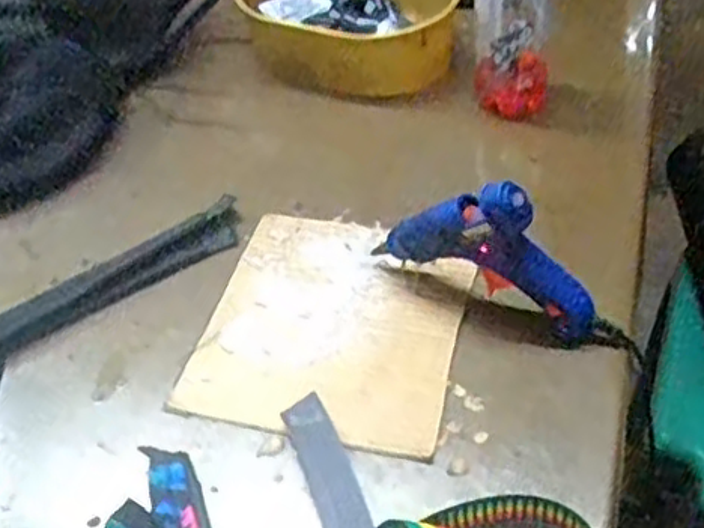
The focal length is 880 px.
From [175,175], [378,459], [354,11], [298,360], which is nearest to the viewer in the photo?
[378,459]

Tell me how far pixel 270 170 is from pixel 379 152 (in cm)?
8.5

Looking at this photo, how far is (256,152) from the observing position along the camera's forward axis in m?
0.689

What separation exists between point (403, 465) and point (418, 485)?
0.048ft

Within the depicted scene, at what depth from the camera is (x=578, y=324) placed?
1.697 feet

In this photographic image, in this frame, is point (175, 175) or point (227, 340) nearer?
point (227, 340)

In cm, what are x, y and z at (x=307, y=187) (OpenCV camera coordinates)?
(-3.3, -5.8, 67.1)

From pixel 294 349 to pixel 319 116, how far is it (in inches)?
9.10

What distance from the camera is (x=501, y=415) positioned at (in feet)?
1.623

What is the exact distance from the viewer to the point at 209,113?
0.729 metres

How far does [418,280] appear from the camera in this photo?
0.572 meters

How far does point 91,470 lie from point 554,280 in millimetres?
288

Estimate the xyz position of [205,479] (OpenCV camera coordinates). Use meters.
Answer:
(-0.082, 0.120, 0.486)

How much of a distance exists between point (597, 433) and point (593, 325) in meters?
0.070

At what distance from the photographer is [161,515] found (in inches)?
17.75

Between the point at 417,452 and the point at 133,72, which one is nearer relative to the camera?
the point at 417,452

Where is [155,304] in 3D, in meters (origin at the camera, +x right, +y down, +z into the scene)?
(-0.130, 0.027, 0.584)

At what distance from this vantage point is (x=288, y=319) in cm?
56.2

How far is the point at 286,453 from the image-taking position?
486 millimetres

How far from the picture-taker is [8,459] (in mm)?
504

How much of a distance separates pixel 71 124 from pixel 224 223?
0.184 m

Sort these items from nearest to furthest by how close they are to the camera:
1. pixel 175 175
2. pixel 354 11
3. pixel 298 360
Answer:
pixel 298 360 → pixel 175 175 → pixel 354 11

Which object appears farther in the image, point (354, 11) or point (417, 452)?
point (354, 11)
